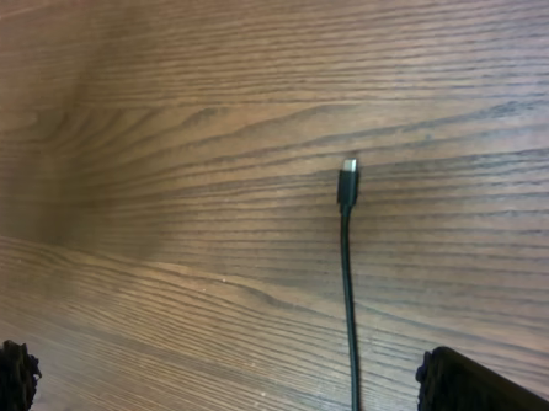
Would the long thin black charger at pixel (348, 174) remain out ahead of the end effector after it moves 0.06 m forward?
Yep
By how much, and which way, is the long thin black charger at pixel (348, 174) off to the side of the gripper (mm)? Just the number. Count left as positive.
-67
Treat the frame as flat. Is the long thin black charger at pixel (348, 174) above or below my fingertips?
Above
